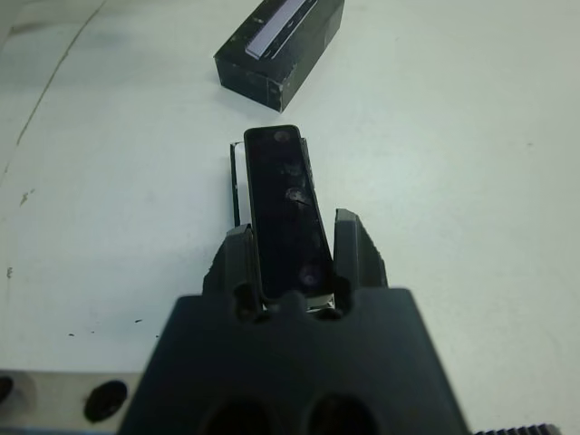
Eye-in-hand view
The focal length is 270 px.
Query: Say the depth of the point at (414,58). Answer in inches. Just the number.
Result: 9.3
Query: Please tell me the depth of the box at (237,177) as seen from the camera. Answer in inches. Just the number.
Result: 6.4
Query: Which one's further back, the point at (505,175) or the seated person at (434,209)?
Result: seated person not found
